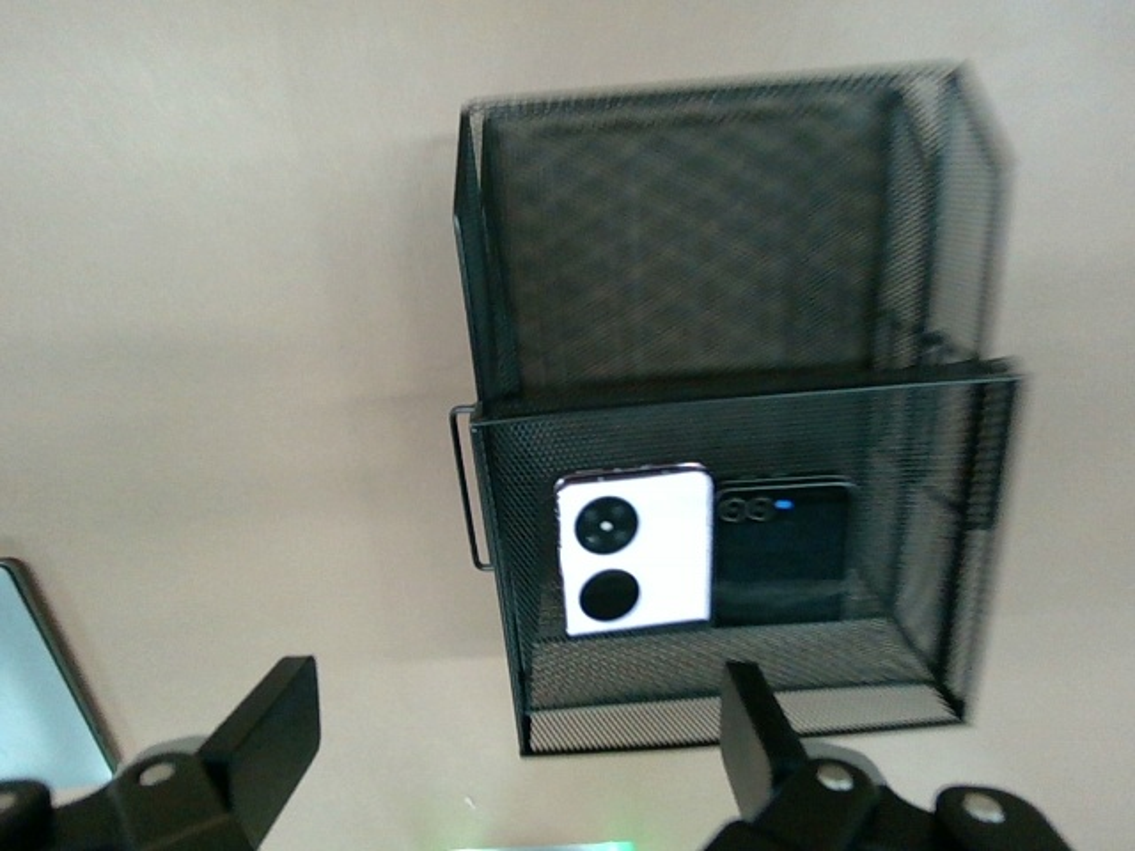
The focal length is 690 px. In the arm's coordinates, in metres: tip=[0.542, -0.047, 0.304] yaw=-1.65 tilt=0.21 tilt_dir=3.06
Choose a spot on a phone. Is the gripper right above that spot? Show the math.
Phone: pixel (635, 527)
Spot straight below the gripper: (544, 436)
Gap right in the picture ≈ 0.043 m
Gap up in the picture ≈ -0.045 m
Picture right, in the arm's axes = (cos(yaw), sin(yaw)) = (cos(-1.65), sin(-1.65)) = (-0.079, -0.997)
Picture up, in the arm's axes = (-sin(yaw), cos(yaw)) = (0.997, -0.079)
Move = gap right × picture right + gap up × picture up = 0.043 × (-0.079, -0.997) + (-0.045) × (0.997, -0.079) = (-0.048, -0.039) m
Goal = tip + move = (0.542, -0.047) + (-0.048, -0.039) = (0.494, -0.086) m
Length of the move = √((-0.048)² + (-0.039)²) = 0.062 m
Lined up (within 0.02 m)? 0.062 ≥ 0.02, so no
